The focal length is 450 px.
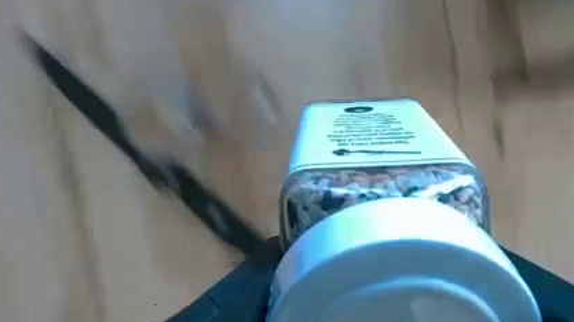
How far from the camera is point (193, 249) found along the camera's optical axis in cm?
30.0

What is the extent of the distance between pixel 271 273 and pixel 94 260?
10.00 inches

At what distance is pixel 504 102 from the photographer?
288mm

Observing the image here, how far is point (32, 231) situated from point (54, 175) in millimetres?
39

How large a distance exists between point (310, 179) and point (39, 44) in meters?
0.268

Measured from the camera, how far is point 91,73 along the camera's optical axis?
0.296m

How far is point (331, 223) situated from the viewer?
7.4 cm

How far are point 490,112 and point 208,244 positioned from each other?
20.8 cm

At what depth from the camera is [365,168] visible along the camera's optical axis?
0.295 feet

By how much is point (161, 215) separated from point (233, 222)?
0.046m

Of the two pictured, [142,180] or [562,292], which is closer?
[562,292]

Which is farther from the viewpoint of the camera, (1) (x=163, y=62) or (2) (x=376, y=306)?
(1) (x=163, y=62)

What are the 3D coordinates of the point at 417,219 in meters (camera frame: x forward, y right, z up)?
(0.068, 0.021, -0.009)

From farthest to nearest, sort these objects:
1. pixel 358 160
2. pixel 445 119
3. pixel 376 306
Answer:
pixel 445 119 > pixel 358 160 > pixel 376 306

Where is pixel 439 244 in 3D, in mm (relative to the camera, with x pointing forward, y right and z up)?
(63, 22, -12)

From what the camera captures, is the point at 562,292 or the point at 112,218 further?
the point at 112,218

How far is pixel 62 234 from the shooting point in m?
0.302

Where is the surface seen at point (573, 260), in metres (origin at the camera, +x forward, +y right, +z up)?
(0.292, 0.204, -0.071)

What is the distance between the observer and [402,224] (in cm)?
6.6

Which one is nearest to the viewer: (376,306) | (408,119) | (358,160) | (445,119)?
(376,306)

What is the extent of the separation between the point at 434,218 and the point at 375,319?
0.060 feet

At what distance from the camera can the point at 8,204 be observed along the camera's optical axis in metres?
0.302

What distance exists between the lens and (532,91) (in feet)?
0.942
